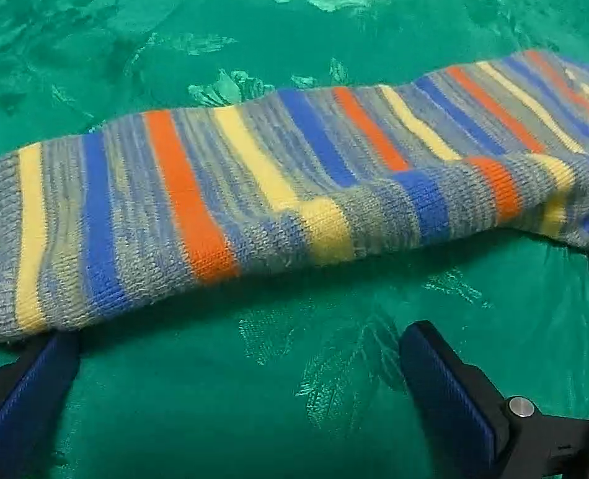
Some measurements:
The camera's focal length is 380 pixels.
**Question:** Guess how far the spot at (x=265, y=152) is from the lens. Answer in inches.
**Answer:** 4.7 in.

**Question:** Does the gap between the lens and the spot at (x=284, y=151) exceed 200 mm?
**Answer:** Nope.

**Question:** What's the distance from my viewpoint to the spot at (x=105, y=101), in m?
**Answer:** 0.137 m.

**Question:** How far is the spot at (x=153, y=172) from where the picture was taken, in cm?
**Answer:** 10.7 cm.

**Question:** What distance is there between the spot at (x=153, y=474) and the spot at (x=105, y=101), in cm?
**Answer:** 13.8 cm.

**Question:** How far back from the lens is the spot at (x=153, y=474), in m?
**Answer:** 0.069 m.

